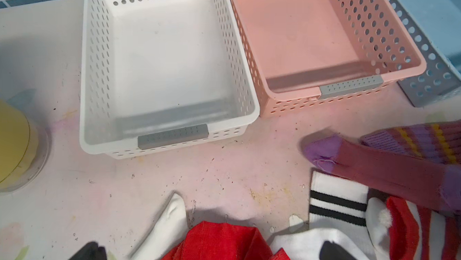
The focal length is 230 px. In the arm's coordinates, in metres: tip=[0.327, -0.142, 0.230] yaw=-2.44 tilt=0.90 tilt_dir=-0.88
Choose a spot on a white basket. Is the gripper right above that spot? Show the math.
White basket: at (173, 137)
Going straight down, the gripper lands at: (211, 233)
Offset right in the image ≈ -0.043 m
Offset up in the image ≈ 0.093 m
Image right, in the arm's axes = (cos(yaw), sin(yaw)) = (cos(-2.44), sin(-2.44)) = (-0.764, -0.645)
Image up, in the arm's axes = (-sin(yaw), cos(yaw)) = (0.645, -0.764)
Move = offset right * image right + offset up * image up = -0.043 * (-0.764, -0.645) + 0.093 * (0.645, -0.764) = (0.093, -0.043) m
New position = tip + move = (0.327, -0.142) + (0.093, -0.043) = (0.420, -0.185) m
Length of the move = sqrt(0.093^2 + (-0.043)^2) = 0.102 m
Lined up (within 0.02 m)? 0.102 >= 0.02, so no
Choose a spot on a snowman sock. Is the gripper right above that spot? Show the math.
Snowman sock: at (219, 252)
Going straight down, the gripper lands at: (211, 233)
Offset right in the image ≈ 0.009 m
Offset up in the image ≈ -0.018 m
Image right, in the arm's axes = (cos(yaw), sin(yaw)) = (cos(-2.44), sin(-2.44)) = (-0.764, -0.645)
Image up, in the arm's axes = (-sin(yaw), cos(yaw)) = (0.645, -0.764)
Move = offset right * image right + offset up * image up = 0.009 * (-0.764, -0.645) + (-0.018) * (0.645, -0.764) = (-0.018, 0.008) m
New position = tip + move = (0.327, -0.142) + (-0.018, 0.008) = (0.309, -0.134) m
Length of the move = sqrt((-0.018)^2 + 0.008^2) = 0.01970 m
Lined up (within 0.02 m)? 0.01970 < 0.02, so yes
